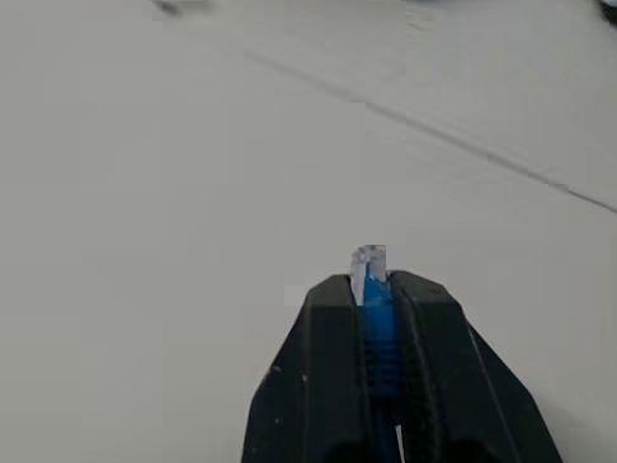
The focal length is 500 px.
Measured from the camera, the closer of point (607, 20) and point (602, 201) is point (602, 201).
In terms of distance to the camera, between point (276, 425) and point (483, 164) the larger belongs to point (483, 164).
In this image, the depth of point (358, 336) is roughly 2.8 inches.
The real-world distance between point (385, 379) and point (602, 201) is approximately 5.5 inches.
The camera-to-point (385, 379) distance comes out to 3.0 inches.
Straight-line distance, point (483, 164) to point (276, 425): 5.9 inches.
